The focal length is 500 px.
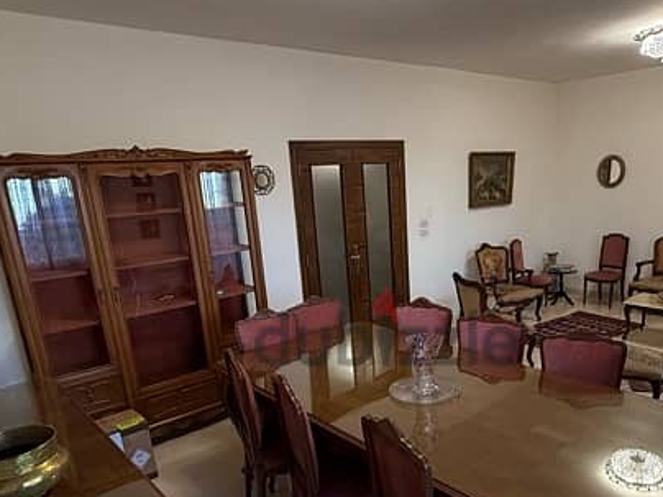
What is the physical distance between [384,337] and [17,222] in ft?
7.05

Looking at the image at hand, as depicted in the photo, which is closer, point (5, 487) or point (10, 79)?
point (5, 487)

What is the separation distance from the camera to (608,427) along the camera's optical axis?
5.57 feet

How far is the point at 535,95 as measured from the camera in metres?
6.53

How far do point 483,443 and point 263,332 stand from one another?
176 cm

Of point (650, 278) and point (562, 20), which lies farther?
point (650, 278)

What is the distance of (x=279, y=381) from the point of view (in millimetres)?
2021

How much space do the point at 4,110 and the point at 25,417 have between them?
191 centimetres

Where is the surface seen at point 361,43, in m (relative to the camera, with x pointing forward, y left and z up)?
(4.31, -0.29, 1.57)

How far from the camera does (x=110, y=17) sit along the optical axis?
11.4ft

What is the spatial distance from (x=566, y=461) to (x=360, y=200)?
144 inches

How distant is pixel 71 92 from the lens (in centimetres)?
349

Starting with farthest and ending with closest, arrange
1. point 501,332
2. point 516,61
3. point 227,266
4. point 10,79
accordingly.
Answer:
point 516,61, point 227,266, point 10,79, point 501,332

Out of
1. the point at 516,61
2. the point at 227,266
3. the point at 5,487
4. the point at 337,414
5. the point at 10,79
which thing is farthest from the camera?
the point at 516,61

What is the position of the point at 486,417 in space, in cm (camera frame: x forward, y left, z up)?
(188, -63, -68)

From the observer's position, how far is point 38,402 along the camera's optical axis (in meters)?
2.37

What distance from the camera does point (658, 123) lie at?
575cm

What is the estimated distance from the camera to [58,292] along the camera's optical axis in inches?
131

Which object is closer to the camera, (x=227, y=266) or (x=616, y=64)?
(x=227, y=266)

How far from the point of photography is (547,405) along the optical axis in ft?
6.32

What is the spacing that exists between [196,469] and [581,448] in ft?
7.64

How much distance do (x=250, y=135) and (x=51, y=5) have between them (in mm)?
1410

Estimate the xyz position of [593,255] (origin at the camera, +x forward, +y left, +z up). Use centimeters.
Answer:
(650, -356, -13)
